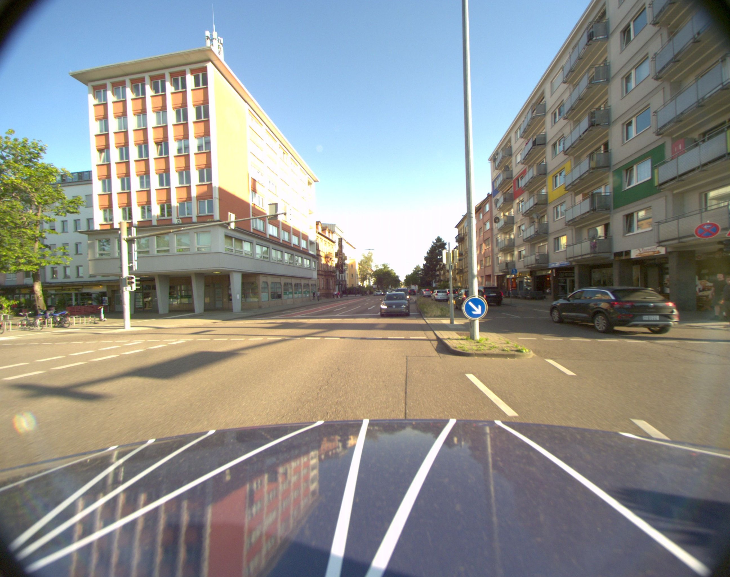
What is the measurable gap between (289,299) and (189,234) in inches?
608

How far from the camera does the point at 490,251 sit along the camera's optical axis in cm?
4016

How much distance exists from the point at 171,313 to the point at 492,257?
42.0m

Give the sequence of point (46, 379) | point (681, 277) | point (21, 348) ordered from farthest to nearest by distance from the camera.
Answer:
point (681, 277), point (21, 348), point (46, 379)

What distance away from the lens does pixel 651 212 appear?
1419 centimetres

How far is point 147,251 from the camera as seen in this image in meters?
23.7

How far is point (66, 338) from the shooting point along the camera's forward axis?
1286cm

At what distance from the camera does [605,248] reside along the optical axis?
16.8 metres

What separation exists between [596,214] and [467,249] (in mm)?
39286

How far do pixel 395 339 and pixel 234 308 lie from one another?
68.7 ft

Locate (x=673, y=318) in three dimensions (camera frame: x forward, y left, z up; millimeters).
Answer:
(7264, -8696, -766)

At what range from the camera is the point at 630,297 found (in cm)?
795

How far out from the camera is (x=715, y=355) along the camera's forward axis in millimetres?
6279

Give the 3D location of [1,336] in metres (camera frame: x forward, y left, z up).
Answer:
(14.60, 20.77, -2.55)

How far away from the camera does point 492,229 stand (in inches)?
1540

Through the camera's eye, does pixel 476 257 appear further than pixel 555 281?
Yes

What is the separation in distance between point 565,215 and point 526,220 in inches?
334

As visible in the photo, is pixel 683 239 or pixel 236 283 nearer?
pixel 683 239

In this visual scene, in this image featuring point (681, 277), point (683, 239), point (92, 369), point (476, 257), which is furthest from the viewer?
point (476, 257)

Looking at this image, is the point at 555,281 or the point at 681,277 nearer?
the point at 681,277

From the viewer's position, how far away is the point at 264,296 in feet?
97.7

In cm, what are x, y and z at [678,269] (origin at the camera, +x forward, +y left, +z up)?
(1300, -1581, 109)

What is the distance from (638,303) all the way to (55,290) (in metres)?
55.1
